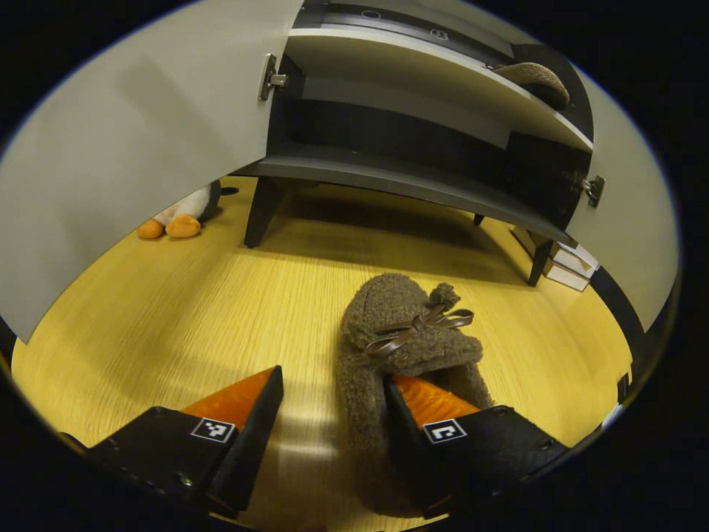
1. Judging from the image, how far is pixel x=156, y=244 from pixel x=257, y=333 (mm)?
229 mm.
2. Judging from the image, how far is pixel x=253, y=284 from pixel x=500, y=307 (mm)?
291 mm.
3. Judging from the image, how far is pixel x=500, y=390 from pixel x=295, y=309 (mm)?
214 mm.
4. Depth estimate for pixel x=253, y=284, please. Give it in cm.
22 cm.
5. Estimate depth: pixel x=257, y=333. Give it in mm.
177 mm.
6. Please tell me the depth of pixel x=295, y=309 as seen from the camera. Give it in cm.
21 cm.
